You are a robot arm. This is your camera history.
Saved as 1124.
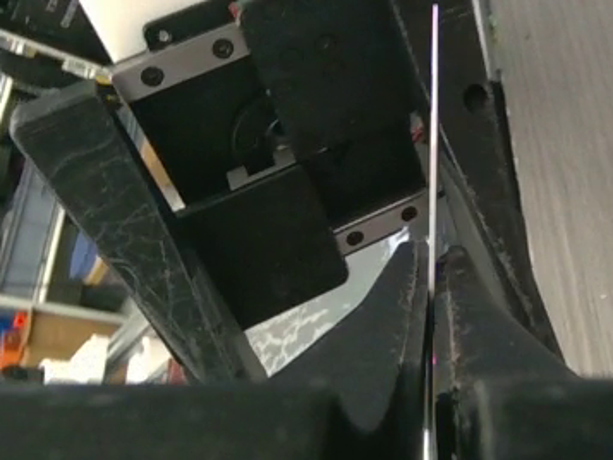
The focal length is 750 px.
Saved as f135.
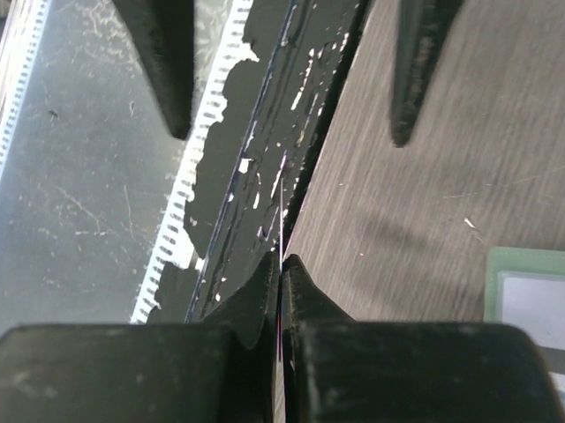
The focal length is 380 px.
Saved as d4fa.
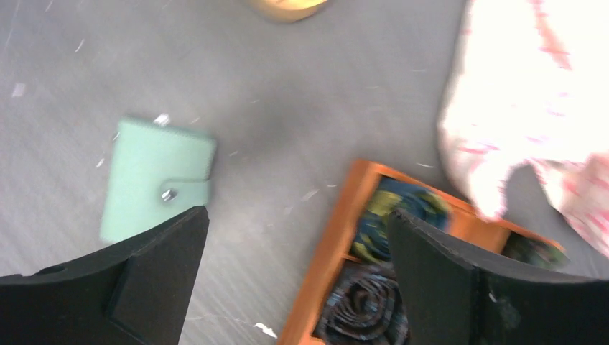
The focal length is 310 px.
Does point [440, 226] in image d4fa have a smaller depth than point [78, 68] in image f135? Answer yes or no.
yes

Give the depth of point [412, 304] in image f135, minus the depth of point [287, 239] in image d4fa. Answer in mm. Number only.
-74

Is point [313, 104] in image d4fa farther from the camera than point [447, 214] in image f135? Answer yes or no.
yes

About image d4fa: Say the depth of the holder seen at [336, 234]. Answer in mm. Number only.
293

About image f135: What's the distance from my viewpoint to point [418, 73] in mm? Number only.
111

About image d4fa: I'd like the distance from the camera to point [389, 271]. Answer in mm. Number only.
272

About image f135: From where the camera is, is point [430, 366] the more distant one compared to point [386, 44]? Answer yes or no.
no

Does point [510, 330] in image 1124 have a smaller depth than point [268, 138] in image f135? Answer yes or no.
yes

